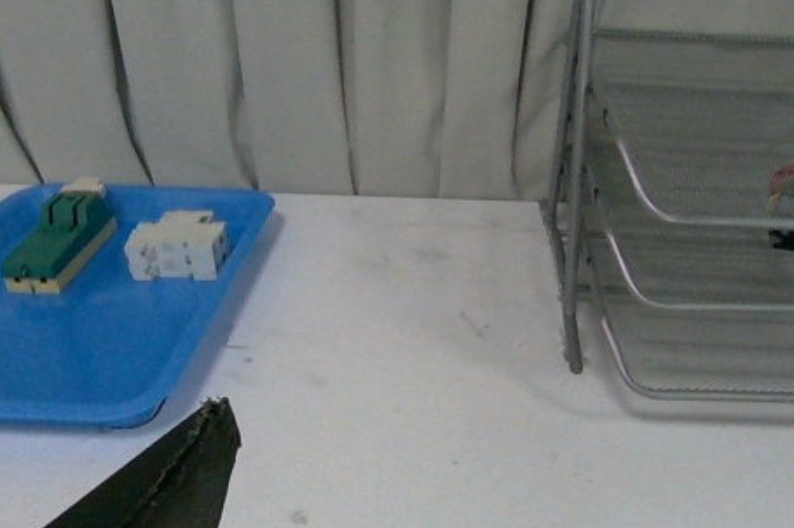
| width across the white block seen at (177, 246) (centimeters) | 9 |
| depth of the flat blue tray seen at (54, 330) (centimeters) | 54 |
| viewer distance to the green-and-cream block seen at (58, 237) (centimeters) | 62 |
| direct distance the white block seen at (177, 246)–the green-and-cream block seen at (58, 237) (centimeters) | 11 |
